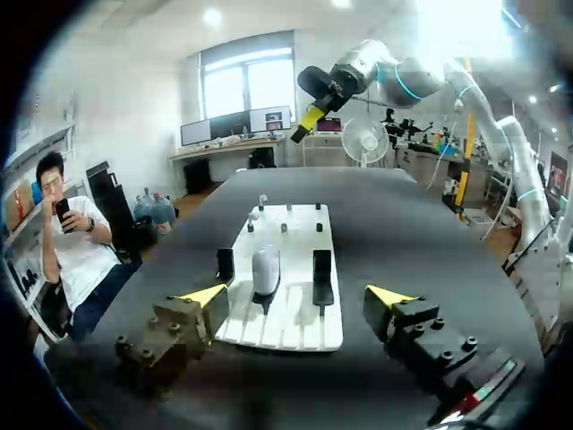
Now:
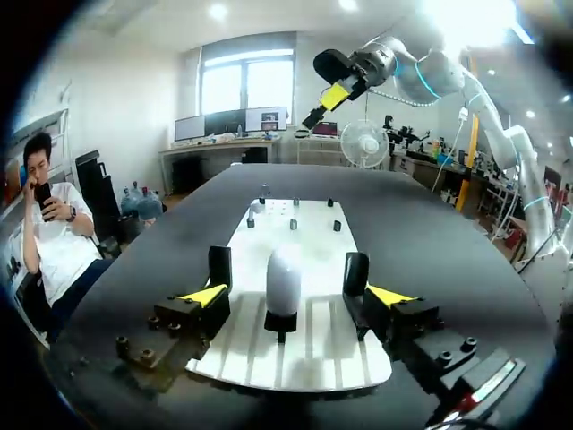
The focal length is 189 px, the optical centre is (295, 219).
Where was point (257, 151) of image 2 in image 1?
[263, 151]
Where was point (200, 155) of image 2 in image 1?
[208, 158]
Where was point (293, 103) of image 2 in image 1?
[295, 101]
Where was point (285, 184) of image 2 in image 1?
[284, 189]
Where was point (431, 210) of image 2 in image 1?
[418, 209]
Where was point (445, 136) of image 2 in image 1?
[448, 126]
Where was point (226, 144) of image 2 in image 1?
[233, 146]
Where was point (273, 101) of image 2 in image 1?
[276, 101]
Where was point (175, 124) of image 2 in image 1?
[180, 129]
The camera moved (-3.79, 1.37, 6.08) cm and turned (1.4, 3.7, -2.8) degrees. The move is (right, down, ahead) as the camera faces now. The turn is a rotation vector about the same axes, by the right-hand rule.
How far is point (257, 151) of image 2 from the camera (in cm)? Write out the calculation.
In image 1: (263, 151)
Lens distortion: small
Without the rotation = (263, 151) rotated by (-1.4, -3.7, 2.8) degrees = (254, 154)
Shift in x = 254 - 257 = -3 px, too small to triangulate
Depth by eye ≈ 213.1 cm
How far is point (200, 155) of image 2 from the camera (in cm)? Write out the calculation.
In image 1: (208, 158)
Lens distortion: too large to triangulate
Depth by eye ≈ 277.7 cm
